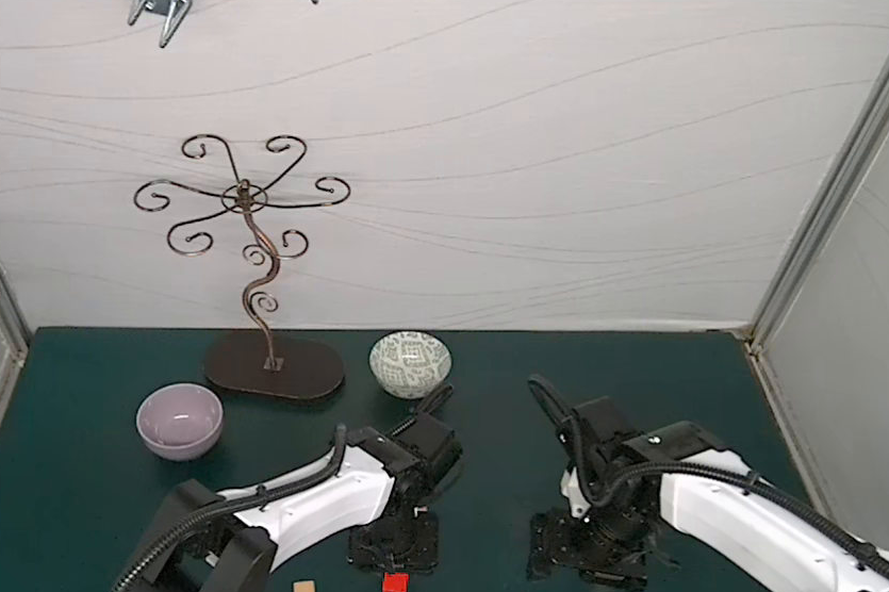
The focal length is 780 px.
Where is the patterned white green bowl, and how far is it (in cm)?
(408, 364), 118.9 cm
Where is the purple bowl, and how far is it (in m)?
(180, 420), 1.091 m
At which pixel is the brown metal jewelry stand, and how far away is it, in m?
(303, 368), 1.179 m
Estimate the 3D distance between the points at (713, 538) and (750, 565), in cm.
3.5
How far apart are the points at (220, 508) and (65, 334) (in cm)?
79.9
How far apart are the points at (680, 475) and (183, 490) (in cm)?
38.6
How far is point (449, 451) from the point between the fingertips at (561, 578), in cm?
20.3
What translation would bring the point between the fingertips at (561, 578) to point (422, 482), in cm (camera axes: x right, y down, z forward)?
-16.7, -12.1, -12.9
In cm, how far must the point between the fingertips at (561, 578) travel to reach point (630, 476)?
26.9
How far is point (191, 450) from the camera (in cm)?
103.1
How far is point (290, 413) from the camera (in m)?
1.16
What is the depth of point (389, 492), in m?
0.71
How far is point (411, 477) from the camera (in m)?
0.72
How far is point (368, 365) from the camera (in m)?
1.13
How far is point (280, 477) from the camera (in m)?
0.64
